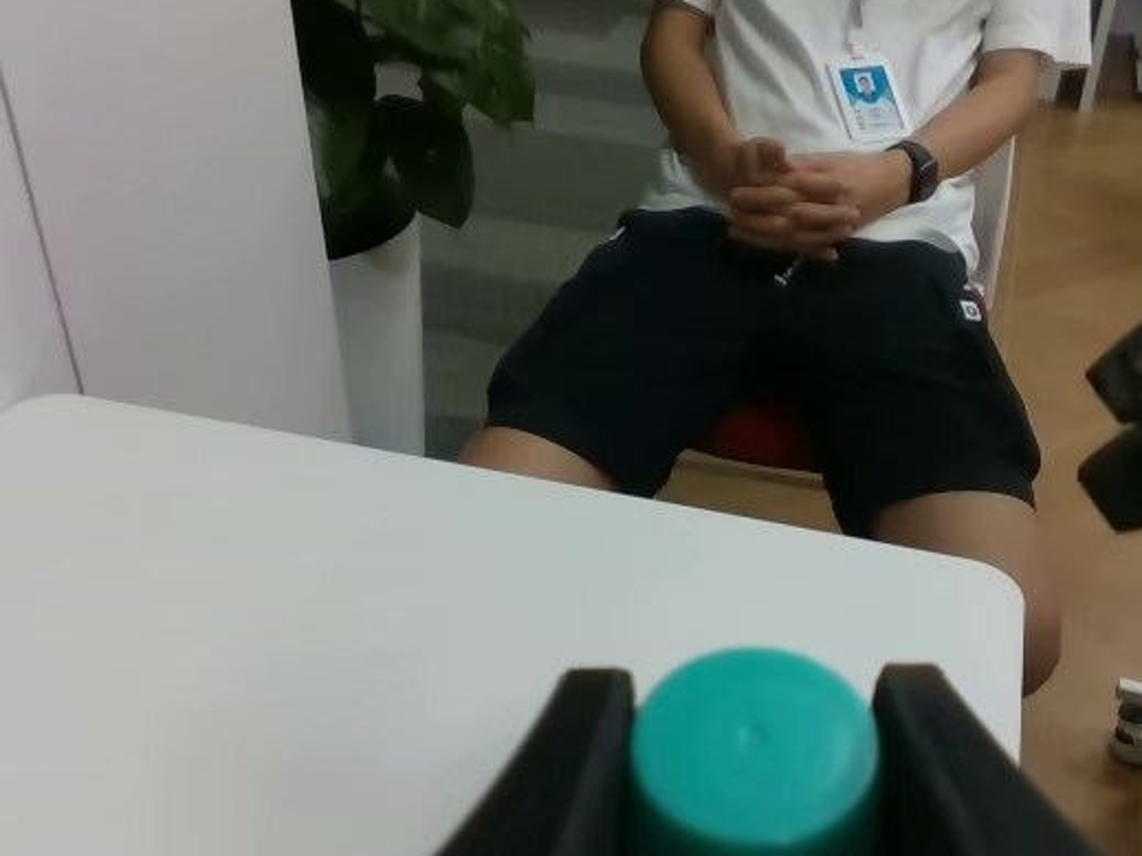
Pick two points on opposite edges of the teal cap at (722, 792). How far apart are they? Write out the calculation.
Actual span ~ 1.8 cm
Endpoints: (632, 792), (874, 792)
Span in pixels = 874 - 632 = 242 px
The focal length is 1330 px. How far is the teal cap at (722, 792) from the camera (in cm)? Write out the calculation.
Depth = focal length * actual span / span in pixels = 1330 * 1.8 / 242 = 9.9 cm
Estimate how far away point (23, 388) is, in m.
0.732
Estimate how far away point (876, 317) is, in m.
1.097
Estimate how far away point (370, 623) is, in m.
0.621
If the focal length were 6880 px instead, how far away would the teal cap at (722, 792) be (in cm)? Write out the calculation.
Depth = focal length * actual span / span in pixels = 6880 * 1.8 / 242 = 51.2 cm
